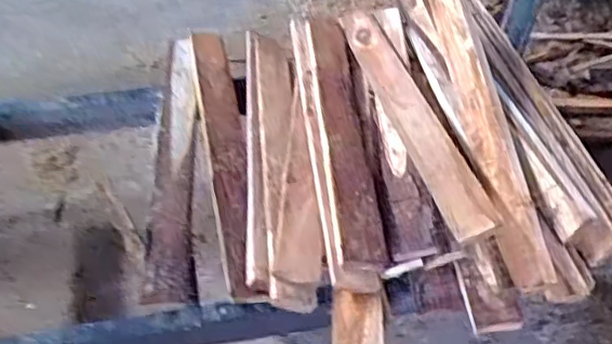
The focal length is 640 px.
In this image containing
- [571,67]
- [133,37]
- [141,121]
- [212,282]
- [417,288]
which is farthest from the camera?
[133,37]

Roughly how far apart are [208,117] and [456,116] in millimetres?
358

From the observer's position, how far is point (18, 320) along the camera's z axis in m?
0.993

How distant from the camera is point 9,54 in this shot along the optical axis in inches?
60.06

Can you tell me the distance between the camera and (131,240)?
107.9 centimetres

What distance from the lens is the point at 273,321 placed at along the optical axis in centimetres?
77.5

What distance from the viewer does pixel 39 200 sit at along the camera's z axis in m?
1.146

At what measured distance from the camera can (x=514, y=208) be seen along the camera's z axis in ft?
2.522

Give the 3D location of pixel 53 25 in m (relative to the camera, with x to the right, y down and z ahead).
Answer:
(-0.594, -0.345, 1.512)

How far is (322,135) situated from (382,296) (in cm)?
23.5

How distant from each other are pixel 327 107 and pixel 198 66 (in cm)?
23.6

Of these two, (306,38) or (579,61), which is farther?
(579,61)

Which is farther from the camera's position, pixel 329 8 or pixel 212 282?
pixel 329 8

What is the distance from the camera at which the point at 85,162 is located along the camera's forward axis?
1214 millimetres

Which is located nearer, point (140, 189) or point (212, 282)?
point (212, 282)

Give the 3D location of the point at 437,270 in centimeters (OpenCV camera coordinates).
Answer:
(15.9, 12.0, 77.9)

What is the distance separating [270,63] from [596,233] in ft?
1.734

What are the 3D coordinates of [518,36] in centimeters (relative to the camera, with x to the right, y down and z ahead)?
(36.3, -23.2, 109.7)

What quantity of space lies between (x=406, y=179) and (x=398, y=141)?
5.7 cm

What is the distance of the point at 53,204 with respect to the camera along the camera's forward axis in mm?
1141

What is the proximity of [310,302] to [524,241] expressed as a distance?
0.259m

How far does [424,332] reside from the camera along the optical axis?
0.951m

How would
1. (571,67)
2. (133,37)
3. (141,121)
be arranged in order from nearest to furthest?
1. (141,121)
2. (571,67)
3. (133,37)
